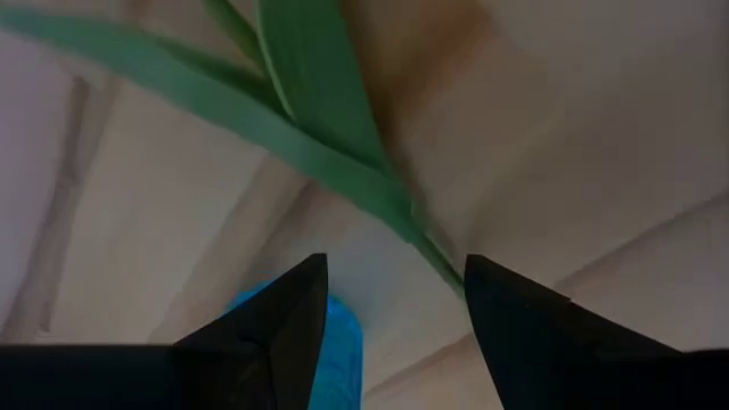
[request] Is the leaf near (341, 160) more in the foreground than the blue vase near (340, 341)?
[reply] yes
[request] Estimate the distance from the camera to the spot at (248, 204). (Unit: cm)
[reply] 12.3 centimetres
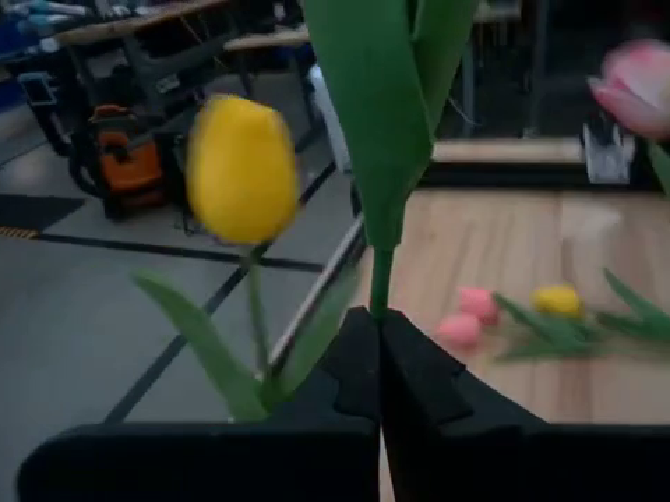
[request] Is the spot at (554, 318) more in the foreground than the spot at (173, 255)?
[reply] yes
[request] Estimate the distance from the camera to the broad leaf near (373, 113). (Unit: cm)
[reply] 8.4 centimetres
